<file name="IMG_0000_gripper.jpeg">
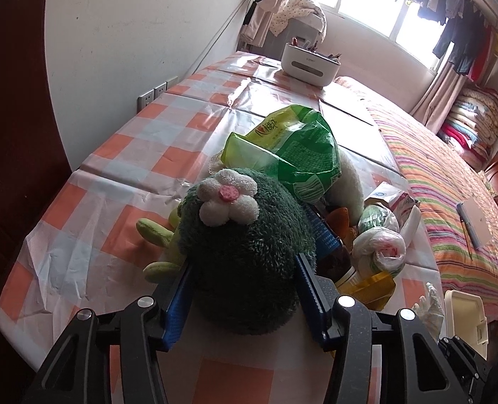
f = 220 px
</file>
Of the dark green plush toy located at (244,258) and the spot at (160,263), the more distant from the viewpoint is the spot at (160,263).
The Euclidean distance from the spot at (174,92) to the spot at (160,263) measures 38.1 cm.
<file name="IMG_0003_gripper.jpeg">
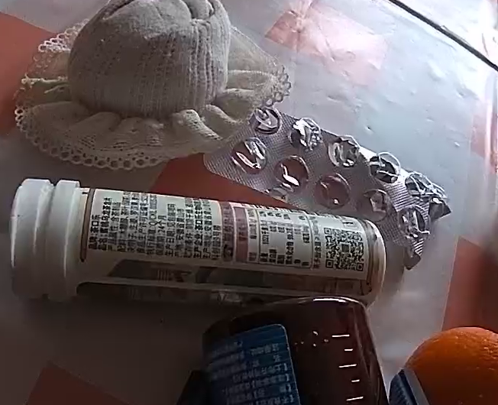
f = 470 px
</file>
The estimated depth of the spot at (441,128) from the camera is 21.8 cm.
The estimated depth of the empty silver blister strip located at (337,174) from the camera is 15.8 cm.
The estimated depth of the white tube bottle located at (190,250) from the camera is 11.5 cm.
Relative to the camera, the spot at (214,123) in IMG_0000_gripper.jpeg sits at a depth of 33.6 cm.
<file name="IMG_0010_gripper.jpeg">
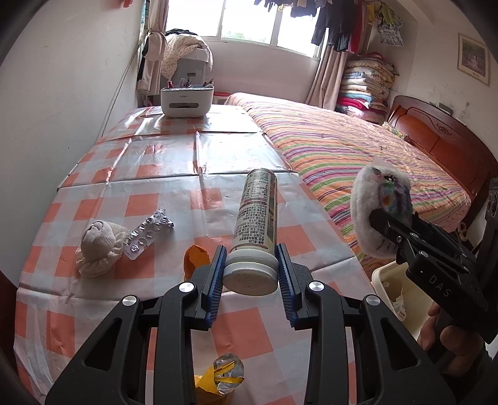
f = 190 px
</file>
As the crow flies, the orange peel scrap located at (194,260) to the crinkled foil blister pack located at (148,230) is 9.0 cm.
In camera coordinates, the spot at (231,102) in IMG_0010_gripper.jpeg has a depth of 126.7 cm.
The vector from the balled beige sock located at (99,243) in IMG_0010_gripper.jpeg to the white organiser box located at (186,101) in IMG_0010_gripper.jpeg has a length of 60.2 cm.
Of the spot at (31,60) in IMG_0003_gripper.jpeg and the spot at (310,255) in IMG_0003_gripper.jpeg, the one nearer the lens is the spot at (310,255) in IMG_0003_gripper.jpeg.
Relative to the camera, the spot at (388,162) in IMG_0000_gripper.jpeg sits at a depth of 43.3 cm.
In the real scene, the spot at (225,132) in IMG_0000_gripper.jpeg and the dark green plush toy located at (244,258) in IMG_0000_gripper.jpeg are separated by 26.5 cm, point to point.
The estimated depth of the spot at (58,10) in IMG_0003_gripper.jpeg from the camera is 19.0 cm.
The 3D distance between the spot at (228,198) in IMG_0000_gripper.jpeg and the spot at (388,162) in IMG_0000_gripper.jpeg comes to 48.4 cm.
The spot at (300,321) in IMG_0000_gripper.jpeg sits 16.5 cm from the camera.
